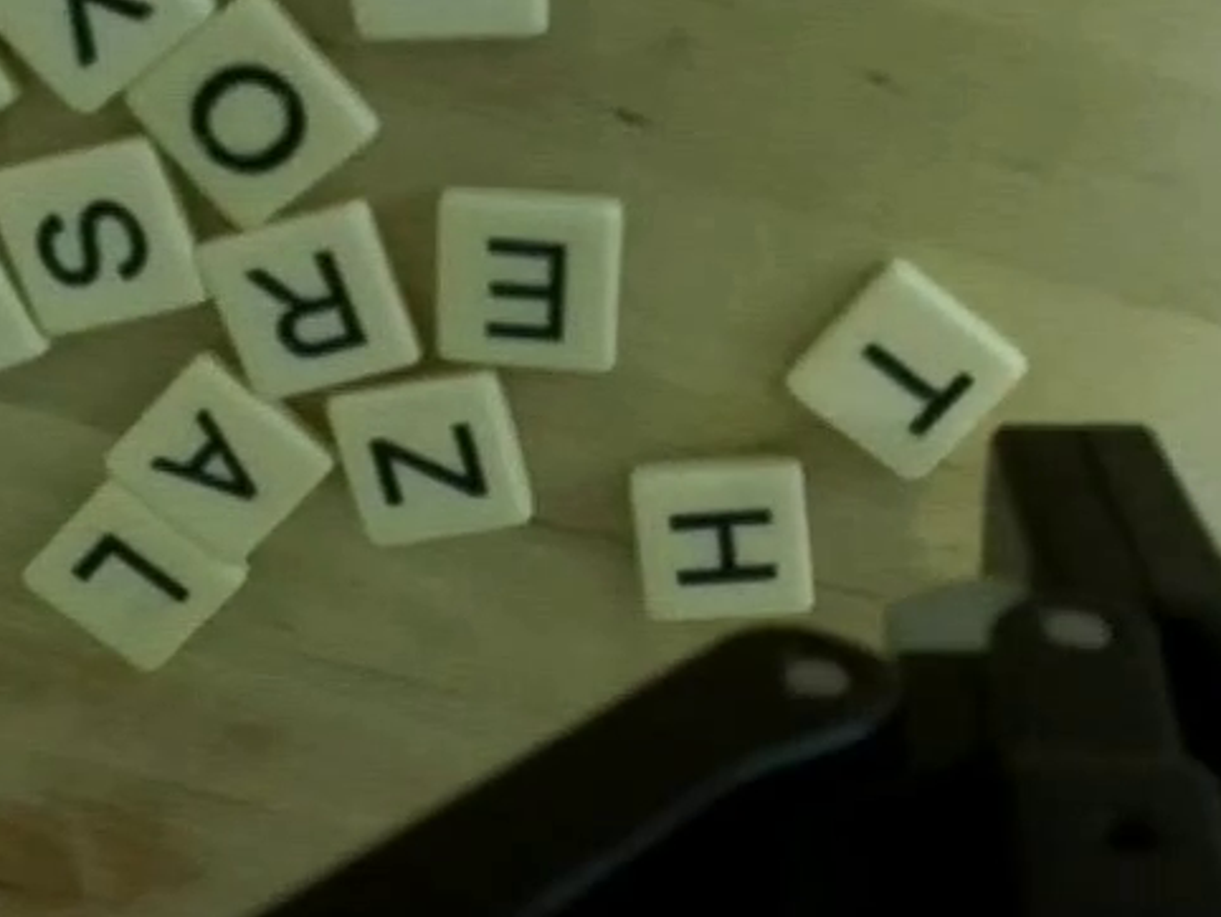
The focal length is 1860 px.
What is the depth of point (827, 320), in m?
0.20
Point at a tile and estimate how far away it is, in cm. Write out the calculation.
Location: (312, 297)
Opposite edges: (284, 218), (335, 385)
Size in pixels = √((335 - 284)² + (385 - 218)²) = 175 px
Actual size ≈ 1.9 cm
Depth = focal length × actual size / size in pixels = 1860 × 1.9 / 175 = 20.2 cm
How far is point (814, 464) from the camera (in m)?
0.20
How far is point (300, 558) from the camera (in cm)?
21.1
